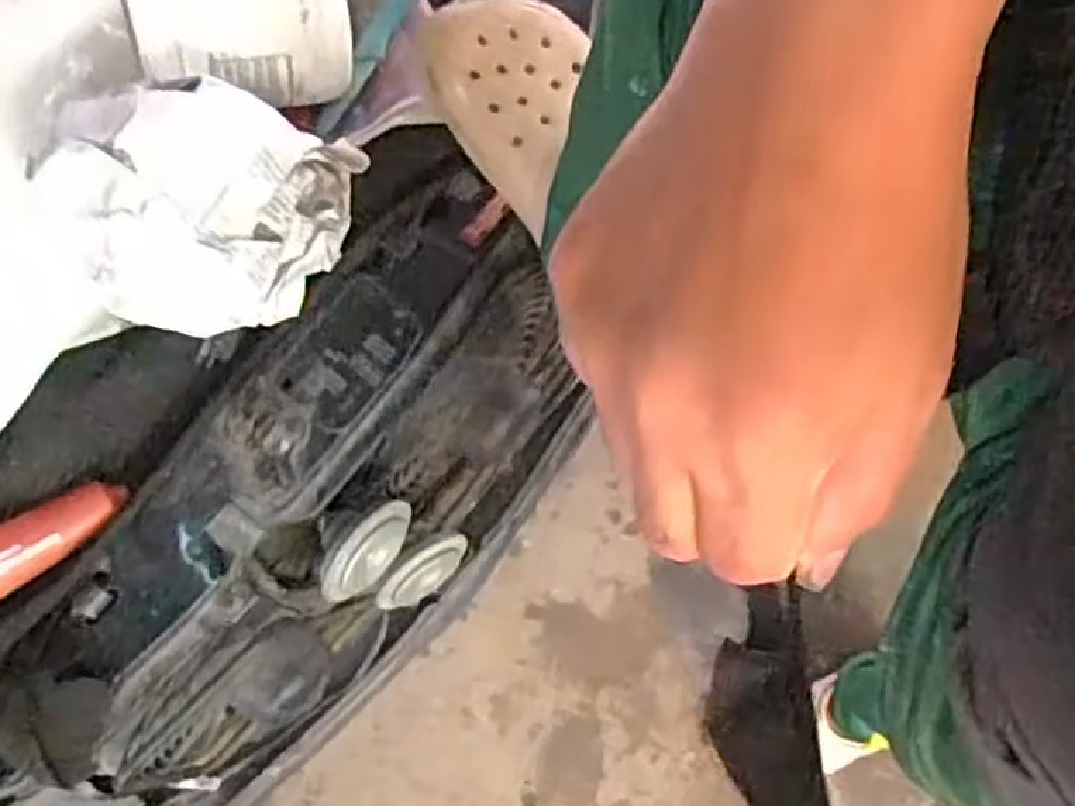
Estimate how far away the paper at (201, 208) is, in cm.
65.3
